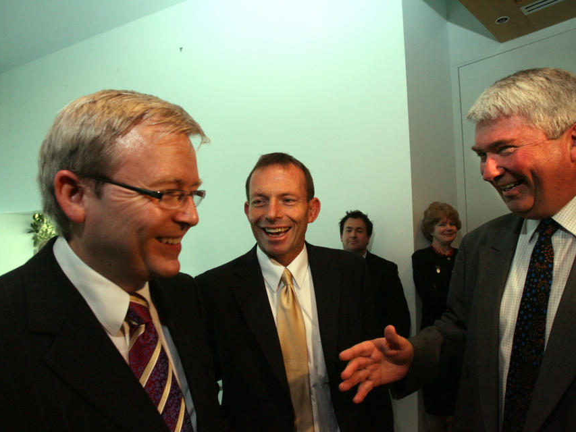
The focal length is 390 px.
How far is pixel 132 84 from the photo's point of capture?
15.8 feet

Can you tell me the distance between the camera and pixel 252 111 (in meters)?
3.91

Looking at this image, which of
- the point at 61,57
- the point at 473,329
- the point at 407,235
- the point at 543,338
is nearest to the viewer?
the point at 543,338

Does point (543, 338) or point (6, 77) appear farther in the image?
point (6, 77)

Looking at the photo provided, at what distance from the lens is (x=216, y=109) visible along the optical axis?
4.16 m

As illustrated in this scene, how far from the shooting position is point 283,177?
1.80m

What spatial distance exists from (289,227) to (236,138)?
244 cm

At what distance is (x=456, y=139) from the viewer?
3.68 m

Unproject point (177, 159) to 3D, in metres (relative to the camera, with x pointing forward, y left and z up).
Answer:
(1.05, 0.30, 0.15)

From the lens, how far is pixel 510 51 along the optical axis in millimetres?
3419

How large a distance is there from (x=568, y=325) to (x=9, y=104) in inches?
280

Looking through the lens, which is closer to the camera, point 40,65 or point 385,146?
point 385,146

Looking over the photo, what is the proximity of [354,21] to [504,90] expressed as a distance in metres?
2.33

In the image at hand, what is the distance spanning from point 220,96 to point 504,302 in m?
3.49

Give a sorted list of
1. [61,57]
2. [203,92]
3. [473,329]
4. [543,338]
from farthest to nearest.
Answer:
[61,57] > [203,92] > [473,329] > [543,338]

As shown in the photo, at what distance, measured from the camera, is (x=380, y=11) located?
3.17 meters

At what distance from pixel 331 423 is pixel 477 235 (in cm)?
100

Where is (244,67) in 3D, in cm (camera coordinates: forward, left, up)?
(396, 44, 151)

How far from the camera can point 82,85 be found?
514 centimetres

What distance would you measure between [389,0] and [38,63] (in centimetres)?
502

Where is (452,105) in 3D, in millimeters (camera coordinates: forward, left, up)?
(3713, -1576, 1060)

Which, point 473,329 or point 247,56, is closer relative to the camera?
point 473,329

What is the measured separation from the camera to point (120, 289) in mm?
1033
